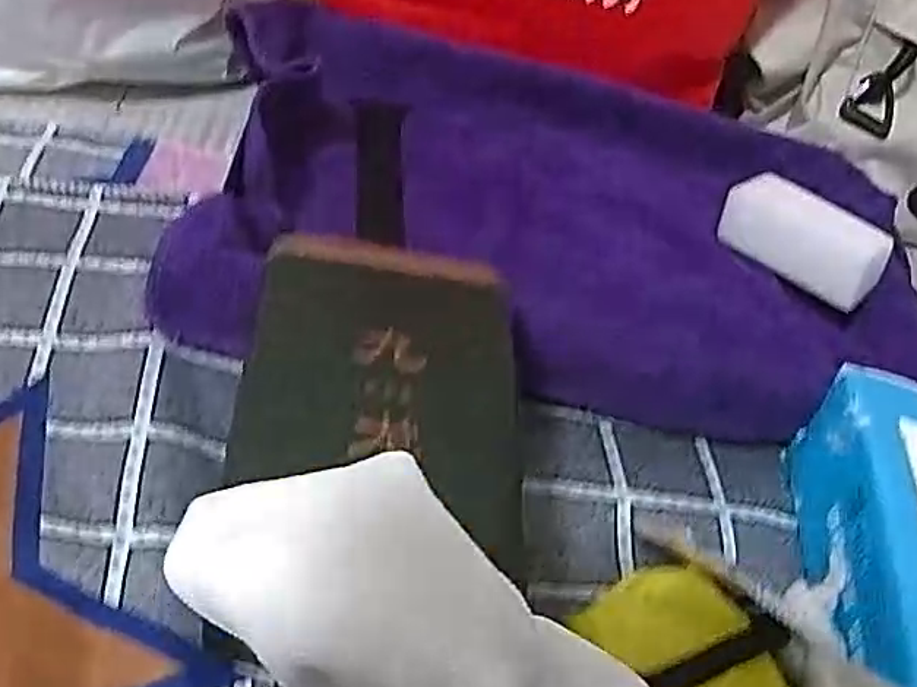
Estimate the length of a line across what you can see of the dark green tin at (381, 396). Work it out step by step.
Actual span ≈ 7.7 cm
Edges: (246, 365), (520, 428)
Span in the image = √((520 − 246)² + (428 − 365)²) = 281 px
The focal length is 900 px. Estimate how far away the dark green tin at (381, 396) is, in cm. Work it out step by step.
Depth = focal length × actual span ÷ span in the image = 900 × 7.7 ÷ 281 = 24.7 cm
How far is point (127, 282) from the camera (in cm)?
32.8
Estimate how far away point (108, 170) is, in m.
0.37
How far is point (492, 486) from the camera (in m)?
0.23
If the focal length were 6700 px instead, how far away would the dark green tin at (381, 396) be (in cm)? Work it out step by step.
Depth = focal length × actual span ÷ span in the image = 6700 × 7.7 ÷ 281 = 183.6 cm
